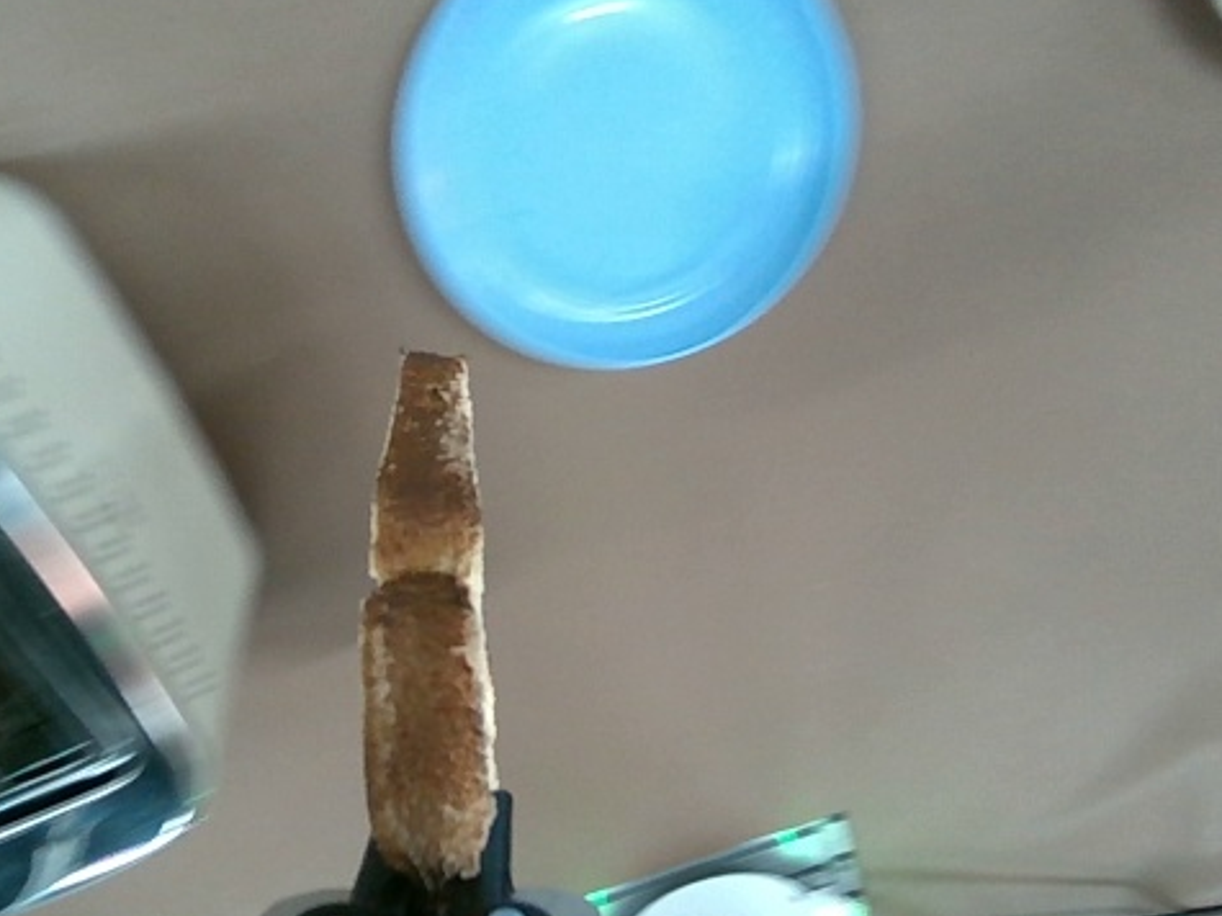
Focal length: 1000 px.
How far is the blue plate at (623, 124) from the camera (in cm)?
44.5
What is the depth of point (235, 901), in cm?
62.6
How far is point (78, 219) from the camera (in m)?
0.443
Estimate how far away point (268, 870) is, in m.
0.618
